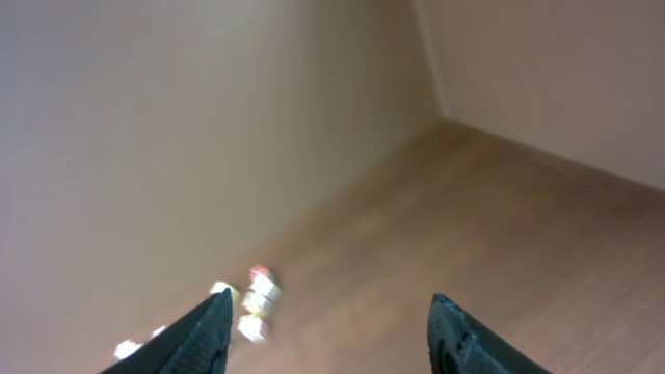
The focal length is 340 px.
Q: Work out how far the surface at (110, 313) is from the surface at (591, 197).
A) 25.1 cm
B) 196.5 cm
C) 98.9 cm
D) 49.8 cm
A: C) 98.9 cm
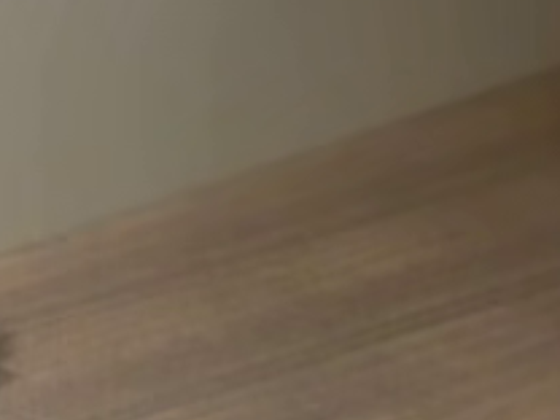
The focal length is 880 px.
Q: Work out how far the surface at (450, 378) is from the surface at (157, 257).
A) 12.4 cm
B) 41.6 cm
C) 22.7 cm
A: C) 22.7 cm
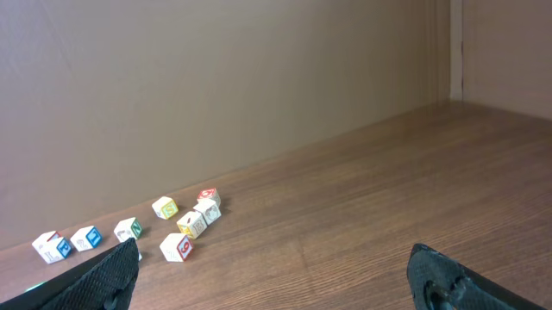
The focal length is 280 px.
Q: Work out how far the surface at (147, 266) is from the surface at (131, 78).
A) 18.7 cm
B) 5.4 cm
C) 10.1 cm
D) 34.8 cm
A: D) 34.8 cm
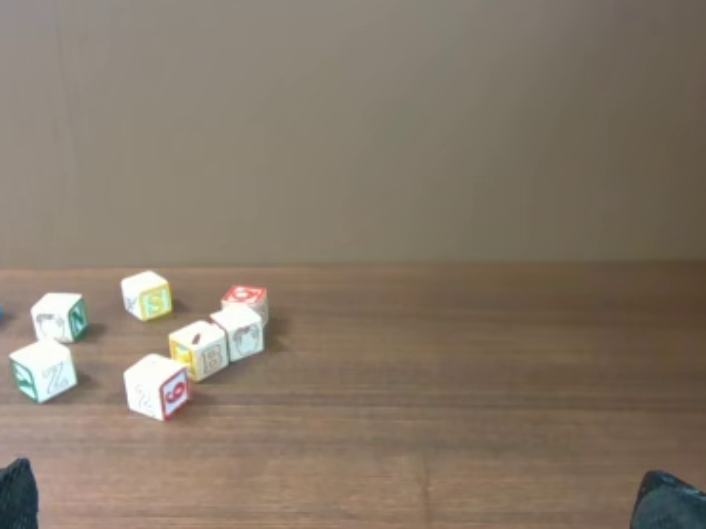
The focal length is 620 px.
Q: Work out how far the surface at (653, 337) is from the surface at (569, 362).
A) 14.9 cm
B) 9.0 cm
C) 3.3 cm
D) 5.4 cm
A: B) 9.0 cm
